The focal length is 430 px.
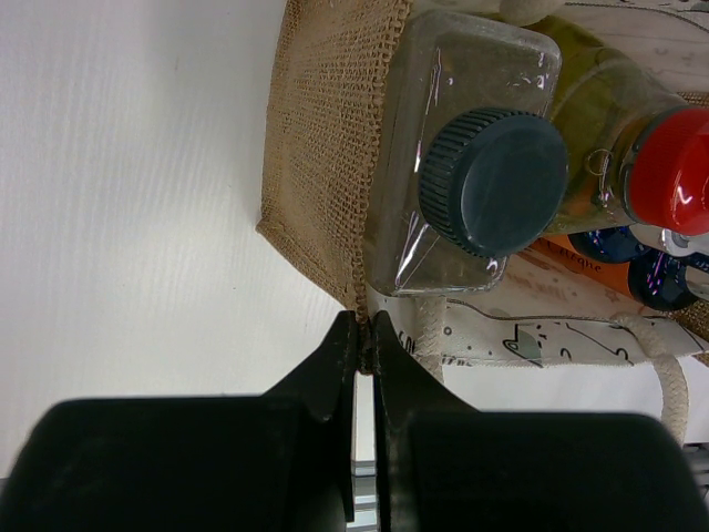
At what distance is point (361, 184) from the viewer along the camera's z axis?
113 millimetres

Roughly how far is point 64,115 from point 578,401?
484 mm

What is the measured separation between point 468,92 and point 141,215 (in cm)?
20.2

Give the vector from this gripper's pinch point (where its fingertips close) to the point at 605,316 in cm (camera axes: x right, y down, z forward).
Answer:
(11.9, 0.5, 6.1)

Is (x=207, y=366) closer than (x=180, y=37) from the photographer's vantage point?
No

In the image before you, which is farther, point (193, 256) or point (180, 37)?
point (193, 256)

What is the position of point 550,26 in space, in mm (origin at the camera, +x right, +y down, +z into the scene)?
(60, -76, 135)

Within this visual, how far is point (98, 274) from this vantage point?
0.24m

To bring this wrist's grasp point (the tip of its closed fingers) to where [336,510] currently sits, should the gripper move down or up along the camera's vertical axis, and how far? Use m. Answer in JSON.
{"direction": "down", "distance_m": 0.020}

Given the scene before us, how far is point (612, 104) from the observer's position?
11.7cm

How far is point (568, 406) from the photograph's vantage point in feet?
1.43

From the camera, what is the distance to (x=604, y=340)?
19.5 centimetres

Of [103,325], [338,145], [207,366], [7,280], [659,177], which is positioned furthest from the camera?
[207,366]

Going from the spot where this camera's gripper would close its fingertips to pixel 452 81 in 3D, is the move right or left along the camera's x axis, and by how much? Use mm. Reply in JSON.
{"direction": "right", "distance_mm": 21}

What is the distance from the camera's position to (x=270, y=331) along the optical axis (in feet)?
0.97

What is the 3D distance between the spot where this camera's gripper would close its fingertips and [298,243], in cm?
5.9

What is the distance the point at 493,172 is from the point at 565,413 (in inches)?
2.87

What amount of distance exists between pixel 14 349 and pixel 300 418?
28.4 cm

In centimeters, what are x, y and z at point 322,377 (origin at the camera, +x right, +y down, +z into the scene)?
(-0.8, 2.3, 8.8)

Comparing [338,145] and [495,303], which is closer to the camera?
[338,145]

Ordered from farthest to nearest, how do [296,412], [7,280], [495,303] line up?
[7,280] > [495,303] > [296,412]

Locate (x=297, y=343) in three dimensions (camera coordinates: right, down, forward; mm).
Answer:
(-44, 54, 304)

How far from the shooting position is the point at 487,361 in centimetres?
16.7

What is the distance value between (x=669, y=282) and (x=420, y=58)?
17.7 cm

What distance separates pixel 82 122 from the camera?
0.705 ft

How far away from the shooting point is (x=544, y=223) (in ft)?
0.35

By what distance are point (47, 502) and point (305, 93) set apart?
0.16 meters
